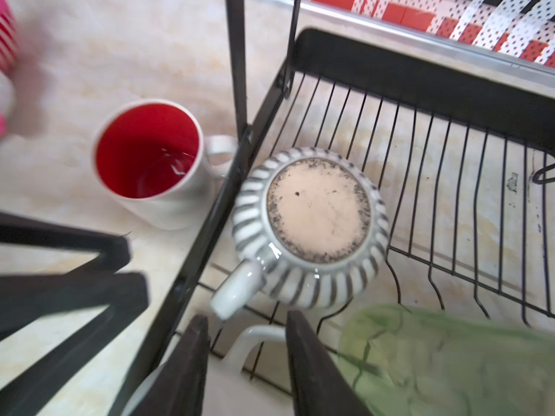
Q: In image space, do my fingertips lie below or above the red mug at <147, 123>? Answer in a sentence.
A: In the photo, the fingertips are below the red mug at <147, 123>.
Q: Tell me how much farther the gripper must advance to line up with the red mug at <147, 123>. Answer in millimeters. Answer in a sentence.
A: Looking down the gripper's axis, the fingertips are behind the red mug at <147, 123> by 156 mm.
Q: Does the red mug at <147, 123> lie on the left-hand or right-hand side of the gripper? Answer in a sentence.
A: Relative to the end effector, the red mug at <147, 123> falls on the left.
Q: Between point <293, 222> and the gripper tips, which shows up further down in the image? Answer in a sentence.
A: The gripper tips are further down in the image.
